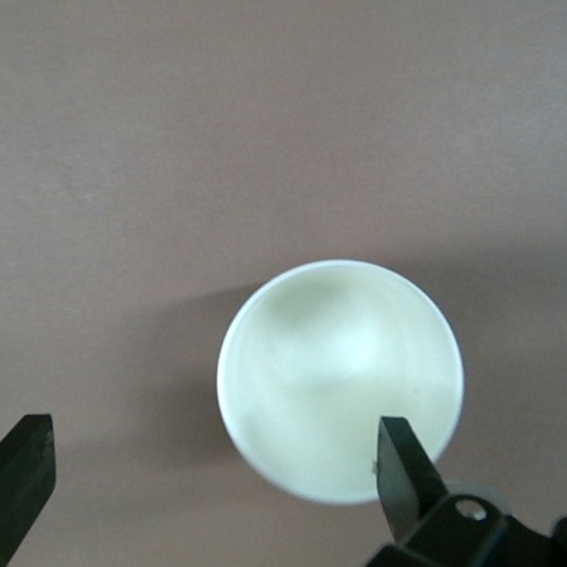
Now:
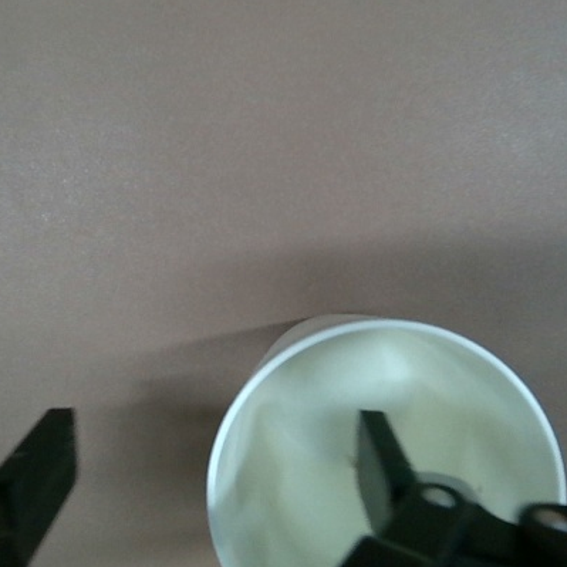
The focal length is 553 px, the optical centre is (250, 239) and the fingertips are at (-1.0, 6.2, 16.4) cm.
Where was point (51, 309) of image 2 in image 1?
[93, 269]
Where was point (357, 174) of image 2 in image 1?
[335, 163]
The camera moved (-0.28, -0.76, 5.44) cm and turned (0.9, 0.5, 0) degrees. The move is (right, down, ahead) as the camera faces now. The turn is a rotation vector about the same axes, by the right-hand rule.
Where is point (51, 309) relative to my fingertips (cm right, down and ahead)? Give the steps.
Match in image 1: (93, 269)
Lens distortion: small
With the camera's turn undone = (93, 269) rotated by (-0.9, -0.5, 0) degrees = (88, 278)
Parallax in x = 88 − 51 = 37 px
Pixels from centre = 88 − 250 = -162 px
Depth = (focal length × move right − pixels from centre × move ahead) ÷ parallax = (553 × (-0.28) − (-162) × 5.44) ÷ 37 = (-154.84 − (-881.28)) ÷ 37 = 726.44 ÷ 37 = 19.6 cm
Right of the camera = (x − centre x) × depth ÷ focal length = (51 − 250) × 19.6 ÷ 553 = -7.1 cm
Down from the camera = (y − centre y) × depth ÷ focal length = (309 − 239) × 19.6 ÷ 553 = 2.5 cm
From the fingertips = (right, down, depth) − fingertips = (-7.1, 2.5, 19.6) − (-1.0, 6.2, 16.4) = (-6.1, -3.7, 3.2) cm
Between the fingers? no
